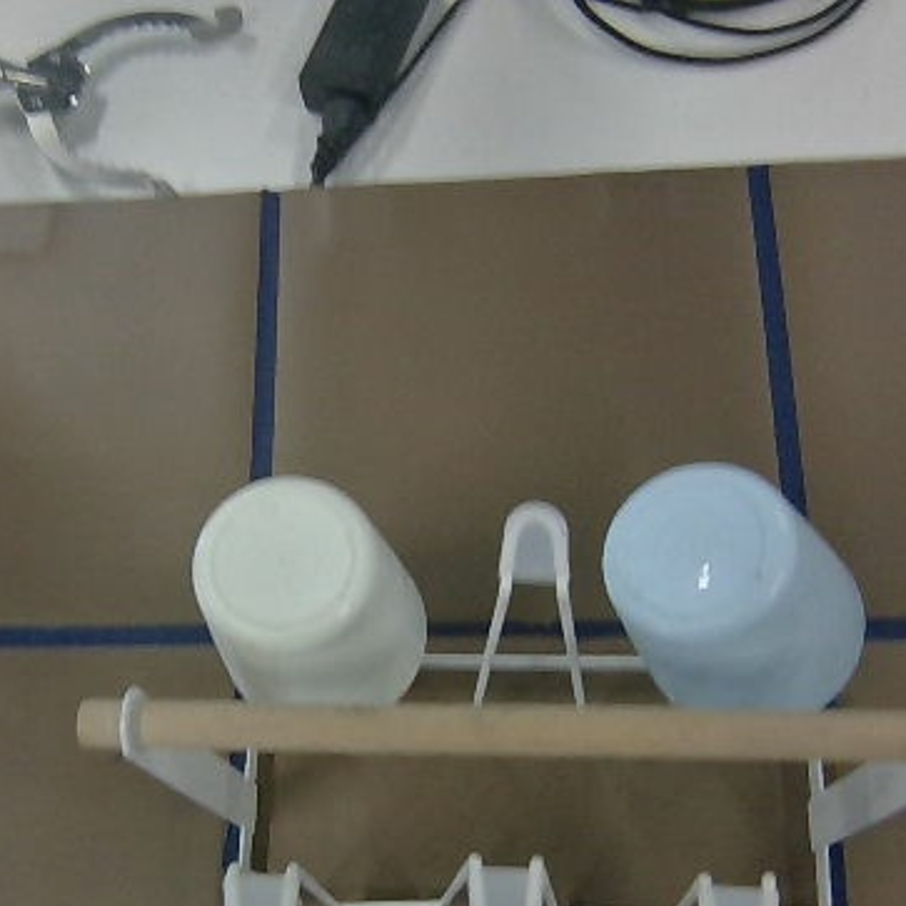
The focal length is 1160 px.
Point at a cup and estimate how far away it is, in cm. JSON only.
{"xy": [737, 602], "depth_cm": 33.2}
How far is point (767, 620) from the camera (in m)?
0.34
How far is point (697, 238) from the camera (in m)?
0.55
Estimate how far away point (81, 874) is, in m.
0.49
